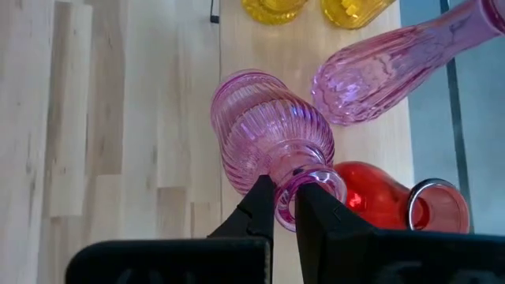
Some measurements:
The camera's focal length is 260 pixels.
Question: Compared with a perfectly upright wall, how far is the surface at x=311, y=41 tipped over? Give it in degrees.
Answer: 90

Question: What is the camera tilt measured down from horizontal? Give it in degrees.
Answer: 78

